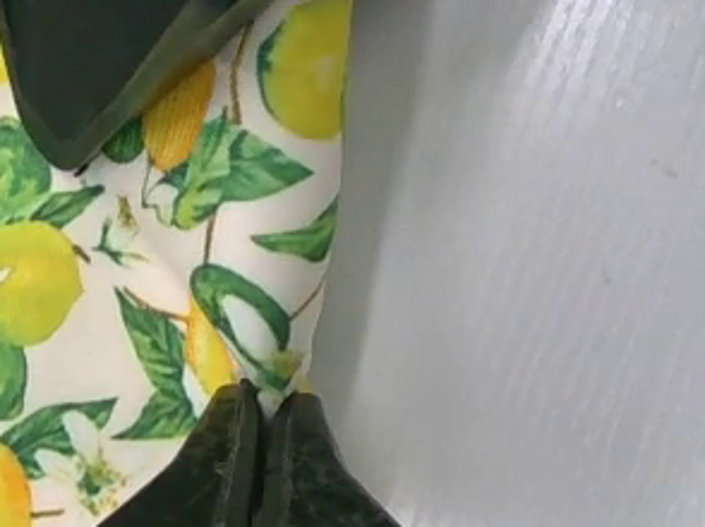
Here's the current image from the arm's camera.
the spot at pixel (97, 338) camera distance - 6.5in.
3D distance between the spot at pixel (540, 269) and the spot at pixel (423, 446) - 1.5in.
sensor-to-spot at pixel (555, 13) distance - 6.4in.
depth to the spot at pixel (540, 269) - 6.6in.
Euclidean the spot at pixel (555, 13)–the spot at pixel (334, 159) - 1.8in.
true distance the spot at pixel (569, 465) to the spot at pixel (97, 338) - 3.5in.
